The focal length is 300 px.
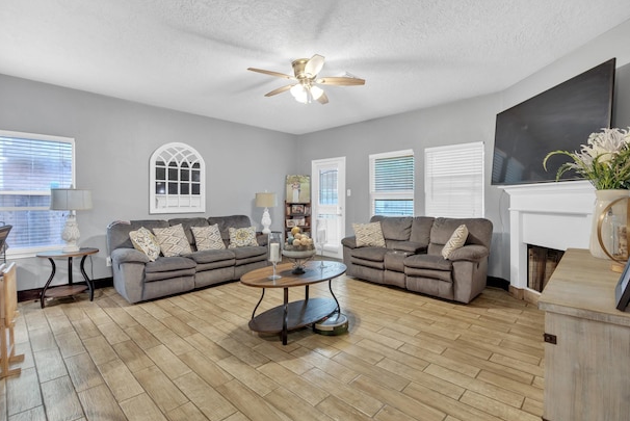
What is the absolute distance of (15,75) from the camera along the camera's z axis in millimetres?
3714

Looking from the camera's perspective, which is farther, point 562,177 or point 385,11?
point 562,177

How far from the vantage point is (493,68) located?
3407mm

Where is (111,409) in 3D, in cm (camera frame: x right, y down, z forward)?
(-120, 118, 181)

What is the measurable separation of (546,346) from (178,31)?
10.9 ft

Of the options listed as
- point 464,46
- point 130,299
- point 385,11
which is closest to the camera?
point 385,11

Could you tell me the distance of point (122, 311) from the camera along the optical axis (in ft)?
11.2

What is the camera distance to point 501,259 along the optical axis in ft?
13.6

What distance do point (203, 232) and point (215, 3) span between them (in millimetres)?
3179

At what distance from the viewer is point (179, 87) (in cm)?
405

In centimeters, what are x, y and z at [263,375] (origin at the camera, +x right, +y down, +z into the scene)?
(-36, 115, 211)

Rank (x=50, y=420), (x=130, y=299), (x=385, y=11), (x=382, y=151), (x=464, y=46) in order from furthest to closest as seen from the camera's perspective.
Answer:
(x=382, y=151), (x=130, y=299), (x=464, y=46), (x=385, y=11), (x=50, y=420)

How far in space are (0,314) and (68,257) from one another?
5.80 ft

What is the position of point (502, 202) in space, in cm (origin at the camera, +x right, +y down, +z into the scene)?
(261, -11, 415)

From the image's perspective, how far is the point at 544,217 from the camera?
11.0ft

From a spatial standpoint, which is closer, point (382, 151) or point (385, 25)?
point (385, 25)

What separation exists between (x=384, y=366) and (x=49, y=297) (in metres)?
3.83

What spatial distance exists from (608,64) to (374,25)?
1993mm

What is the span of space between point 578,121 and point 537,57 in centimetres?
91

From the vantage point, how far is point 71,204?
144 inches

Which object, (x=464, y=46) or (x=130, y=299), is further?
(x=130, y=299)

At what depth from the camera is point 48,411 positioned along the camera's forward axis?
1804mm

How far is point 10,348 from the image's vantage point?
232cm
